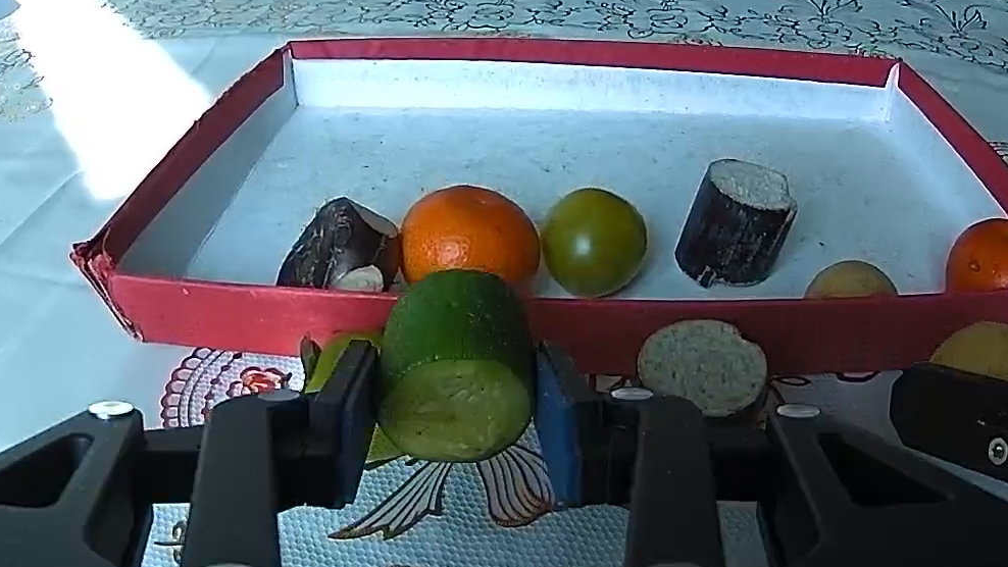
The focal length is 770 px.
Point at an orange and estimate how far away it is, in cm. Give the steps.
Location: (459, 226)
Endpoints: (401, 235), (536, 232)
Span in the image = √((536 - 401)² + (235 - 232)²) = 135 px
Actual span ≈ 4.1 cm
Depth = focal length · actual span / span in the image = 770 · 4.1 / 135 = 23.4 cm
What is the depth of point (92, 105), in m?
0.40
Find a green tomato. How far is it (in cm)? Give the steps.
Location: (595, 240)
Endpoints: (542, 242), (647, 242)
Span in the image = 647 - 542 = 105 px
Actual span ≈ 3.3 cm
Depth = focal length · actual span / span in the image = 770 · 3.3 / 105 = 24.2 cm
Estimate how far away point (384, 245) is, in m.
0.22
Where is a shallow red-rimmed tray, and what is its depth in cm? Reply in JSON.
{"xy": [890, 171], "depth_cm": 30.3}
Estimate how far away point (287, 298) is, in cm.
20.0
